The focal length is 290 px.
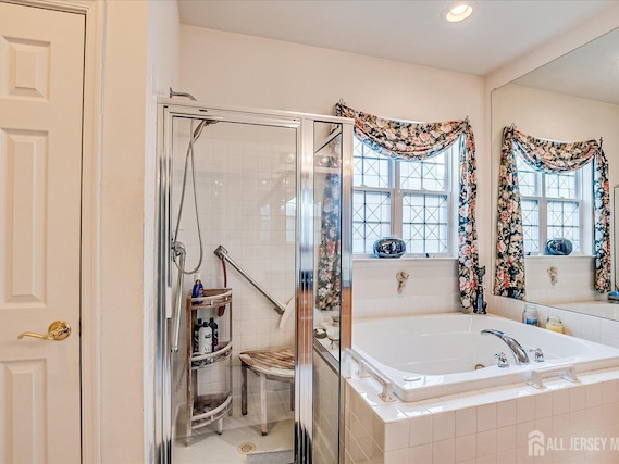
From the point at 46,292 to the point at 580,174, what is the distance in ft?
10.7

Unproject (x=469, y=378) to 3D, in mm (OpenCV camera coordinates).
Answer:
(732, 677, 1357)

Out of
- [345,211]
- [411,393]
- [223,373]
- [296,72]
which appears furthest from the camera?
[296,72]

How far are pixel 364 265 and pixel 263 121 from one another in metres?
1.44

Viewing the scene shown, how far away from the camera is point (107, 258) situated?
3.11ft

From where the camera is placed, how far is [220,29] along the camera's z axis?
2.02 meters

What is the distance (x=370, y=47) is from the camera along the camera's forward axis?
7.42 ft

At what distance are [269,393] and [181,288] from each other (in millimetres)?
834

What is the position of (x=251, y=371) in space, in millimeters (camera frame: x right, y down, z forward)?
(-375, 893, 1811)

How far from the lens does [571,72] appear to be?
2.22 m

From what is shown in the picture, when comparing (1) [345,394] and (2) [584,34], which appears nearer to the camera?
(1) [345,394]

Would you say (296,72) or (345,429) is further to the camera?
(296,72)

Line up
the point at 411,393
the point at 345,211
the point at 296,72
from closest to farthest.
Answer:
1. the point at 411,393
2. the point at 345,211
3. the point at 296,72

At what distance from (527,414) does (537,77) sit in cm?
247

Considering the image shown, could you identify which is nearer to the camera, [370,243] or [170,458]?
[170,458]

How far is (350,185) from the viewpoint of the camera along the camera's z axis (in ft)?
5.04

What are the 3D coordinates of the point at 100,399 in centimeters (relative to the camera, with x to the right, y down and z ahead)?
(-72, 58, 95)

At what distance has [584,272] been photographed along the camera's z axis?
2.20 metres

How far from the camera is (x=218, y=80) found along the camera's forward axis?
2.03 m

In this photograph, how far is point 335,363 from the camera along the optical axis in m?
1.54

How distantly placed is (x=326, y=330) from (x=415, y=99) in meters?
2.10

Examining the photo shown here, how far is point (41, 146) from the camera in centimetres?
92

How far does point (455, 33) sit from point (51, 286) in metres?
2.78
